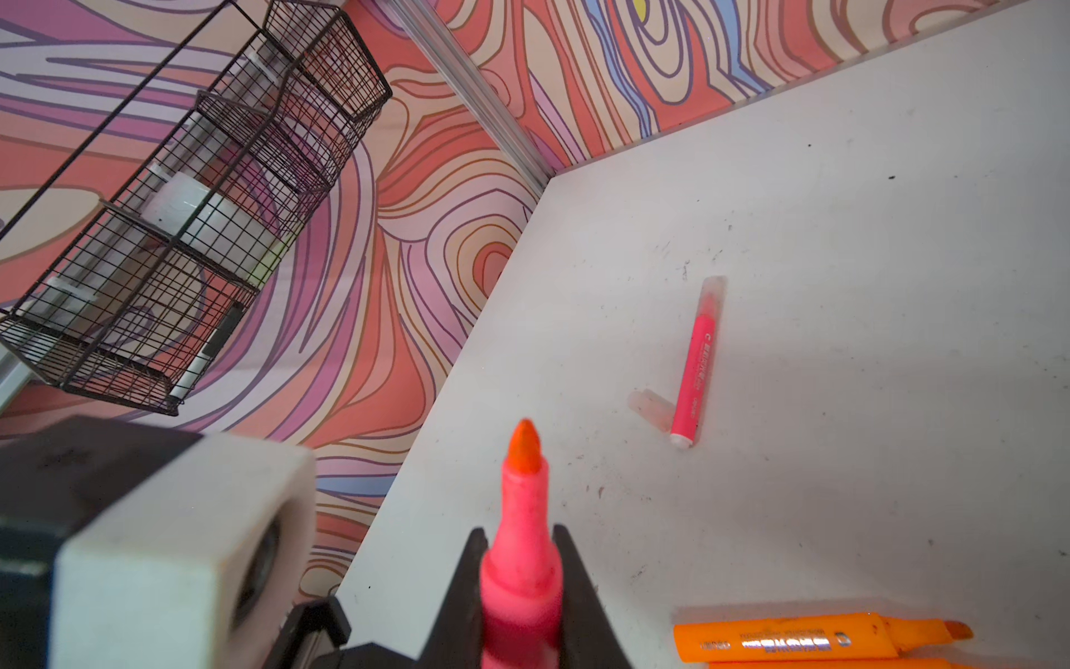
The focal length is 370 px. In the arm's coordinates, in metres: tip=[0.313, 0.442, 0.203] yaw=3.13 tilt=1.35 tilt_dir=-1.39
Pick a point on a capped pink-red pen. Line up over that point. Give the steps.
Capped pink-red pen: at (695, 372)
Going straight down, the gripper lands at: (740, 644)
Offset right in the picture: about 0.031 m (measured parallel to the ground, though from here the point appears left of the landing spot)
Offset up in the picture: about 0.147 m
Picture right, in the arm's axes = (cos(yaw), sin(yaw)) = (cos(3.13), sin(3.13)) = (-1.000, 0.012)
Picture up, in the arm's axes = (-sin(yaw), cos(yaw)) = (-0.012, -1.000)
Move = offset right * picture right + offset up * picture up = 0.031 * (-1.000, 0.012) + 0.147 * (-0.012, -1.000) = (-0.033, -0.147) m
Goal = tip + move = (0.313, 0.442) + (-0.033, -0.147) = (0.280, 0.295) m
Distance to move = sqrt((-0.033)^2 + (-0.147)^2) = 0.151 m
Lined up before moving (within 0.02 m)? 0.151 >= 0.02, so no
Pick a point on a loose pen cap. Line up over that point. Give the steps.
Loose pen cap: at (650, 408)
Going straight down, the gripper lands at: (740, 644)
Offset right in the picture: about -0.010 m
Offset up in the picture: about 0.139 m
Picture right, in the arm's axes = (cos(yaw), sin(yaw)) = (cos(3.13), sin(3.13)) = (-1.000, 0.012)
Picture up, in the arm's axes = (-sin(yaw), cos(yaw)) = (-0.012, -1.000)
Move = offset right * picture right + offset up * picture up = -0.010 * (-1.000, 0.012) + 0.139 * (-0.012, -1.000) = (0.008, -0.139) m
Goal = tip + move = (0.313, 0.442) + (0.008, -0.139) = (0.321, 0.303) m
Distance to move = sqrt(0.008^2 + (-0.139)^2) = 0.139 m
Lined up before moving (within 0.02 m)? 0.139 >= 0.02, so no
